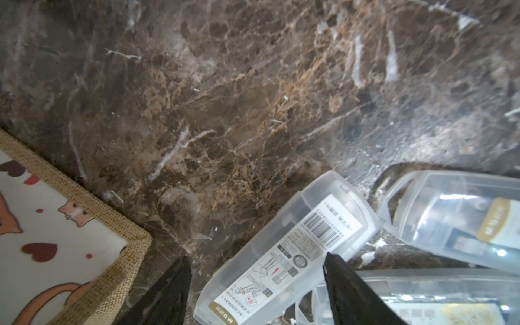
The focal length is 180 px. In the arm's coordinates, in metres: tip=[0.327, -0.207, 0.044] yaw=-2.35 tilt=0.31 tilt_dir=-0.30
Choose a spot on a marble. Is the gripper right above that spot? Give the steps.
Marble: pixel (253, 98)
Spot straight below the gripper: (261, 246)
Gap right in the image ≈ -0.007 m
Gap up in the image ≈ 0.081 m
Image right, in the arm's axes = (cos(yaw), sin(yaw)) = (cos(-2.35), sin(-2.35)) = (-0.703, -0.711)
Image up, in the arm's axes = (-sin(yaw), cos(yaw)) = (0.711, -0.703)
Move = gap right × image right + gap up × image up = -0.007 × (-0.703, -0.711) + 0.081 × (0.711, -0.703) = (0.063, -0.052) m
New position = tip + move = (0.327, -0.207) + (0.063, -0.052) = (0.390, -0.259) m
Distance to move = √(0.063² + (-0.052)²) = 0.082 m
Lined up (within 0.02 m)? 0.082 ≥ 0.02, so no
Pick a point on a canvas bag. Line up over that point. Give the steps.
Canvas bag: pixel (62, 225)
Spot straight below the gripper: (261, 246)
Gap right in the image ≈ -0.139 m
Gap up in the image ≈ 0.003 m
Image right, in the arm's axes = (cos(yaw), sin(yaw)) = (cos(-2.35), sin(-2.35)) = (-0.703, -0.711)
Image up, in the arm's axes = (-sin(yaw), cos(yaw)) = (0.711, -0.703)
Move = gap right × image right + gap up × image up = -0.139 × (-0.703, -0.711) + 0.003 × (0.711, -0.703) = (0.100, 0.097) m
New position = tip + move = (0.327, -0.207) + (0.100, 0.097) = (0.427, -0.110) m
Distance to move = √(0.100² + 0.097²) = 0.139 m
Lined up before the move (within 0.02 m)? 0.139 ≥ 0.02, so no
